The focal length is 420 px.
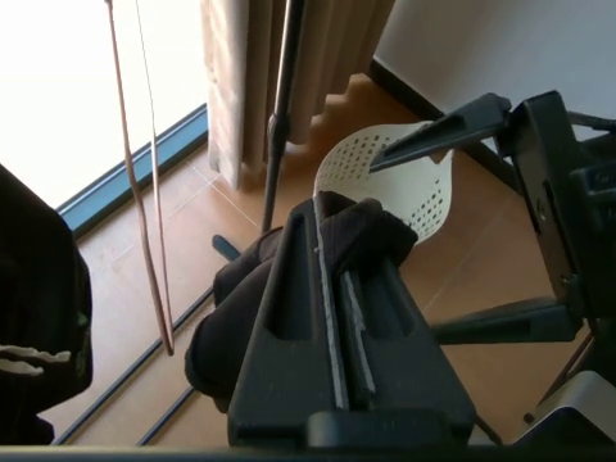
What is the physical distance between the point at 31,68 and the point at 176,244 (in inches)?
23.92

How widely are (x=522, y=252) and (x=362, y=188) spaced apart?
2.099 feet

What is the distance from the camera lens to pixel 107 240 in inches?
50.49

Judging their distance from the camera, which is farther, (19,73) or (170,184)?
(170,184)

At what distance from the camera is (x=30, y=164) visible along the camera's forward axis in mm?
1268

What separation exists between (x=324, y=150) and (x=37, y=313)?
1.224 metres

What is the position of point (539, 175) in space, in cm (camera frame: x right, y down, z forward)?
(12.6, -3.0, 23.0)

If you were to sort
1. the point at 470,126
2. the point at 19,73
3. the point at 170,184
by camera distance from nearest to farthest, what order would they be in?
the point at 470,126 < the point at 19,73 < the point at 170,184

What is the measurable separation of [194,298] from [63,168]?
0.599m

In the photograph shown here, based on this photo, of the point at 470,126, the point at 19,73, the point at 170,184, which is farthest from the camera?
the point at 170,184

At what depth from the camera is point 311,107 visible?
1.307 metres

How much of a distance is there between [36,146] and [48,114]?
4.63 inches

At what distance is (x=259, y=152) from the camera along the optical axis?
50.96 inches

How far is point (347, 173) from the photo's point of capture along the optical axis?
1256 mm

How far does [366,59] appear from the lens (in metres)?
1.545

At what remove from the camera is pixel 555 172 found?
0.220 meters

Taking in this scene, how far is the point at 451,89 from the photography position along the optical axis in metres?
1.502

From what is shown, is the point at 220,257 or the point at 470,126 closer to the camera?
the point at 470,126

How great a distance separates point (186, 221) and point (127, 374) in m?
0.488

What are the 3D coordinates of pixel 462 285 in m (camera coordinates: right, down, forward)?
(0.505, 0.179, 1.387)

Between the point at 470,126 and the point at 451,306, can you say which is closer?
the point at 470,126

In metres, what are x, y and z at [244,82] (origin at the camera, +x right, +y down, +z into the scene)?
(-0.151, -0.352, 0.986)

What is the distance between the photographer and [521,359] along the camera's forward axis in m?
1.299
